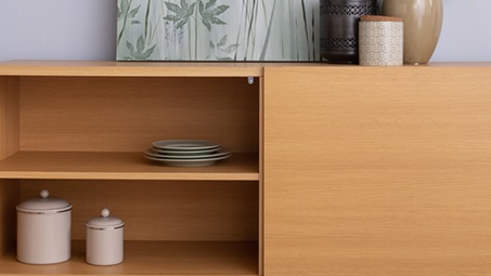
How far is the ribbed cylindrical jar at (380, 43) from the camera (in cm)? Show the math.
Opposite edges: (380, 15), (380, 66)
Physical size ≈ 14.1 cm
Size in the image = 66 - 15 = 51 px
Focal length ≈ 880 px
Distance from the camera = focal length · physical size / size in the image = 880 · 14.1 / 51 = 243.3 cm
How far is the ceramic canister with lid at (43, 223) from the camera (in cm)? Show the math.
Opposite edges: (43, 189), (43, 265)
Physical size ≈ 22.0 cm
Size in the image = 265 - 189 = 76 px
Distance from the camera = focal length · physical size / size in the image = 880 · 22.0 / 76 = 254.7 cm
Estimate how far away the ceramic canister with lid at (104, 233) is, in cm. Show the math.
Opposite edges: (104, 208), (104, 266)
Physical size ≈ 16.9 cm
Size in the image = 266 - 208 = 58 px
Distance from the camera = focal length · physical size / size in the image = 880 · 16.9 / 58 = 256.4 cm
